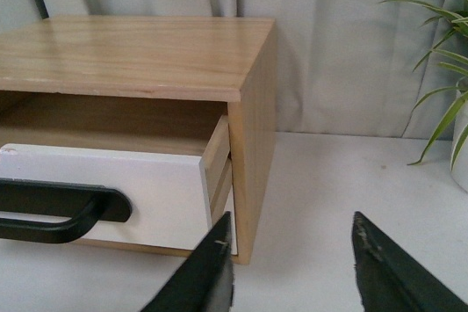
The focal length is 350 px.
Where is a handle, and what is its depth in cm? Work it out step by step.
Location: (107, 203)
Edges: (50, 243), (54, 183)
Span in pixels = √((54 − 50)² + (243 − 183)²) = 60 px
Real span ≈ 4.0 cm
Distance from the camera = focal length × real span ÷ span in pixels = 350 × 4.0 ÷ 60 = 23.3 cm
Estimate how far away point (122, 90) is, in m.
0.292
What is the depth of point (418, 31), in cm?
48.7
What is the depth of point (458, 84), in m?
0.453
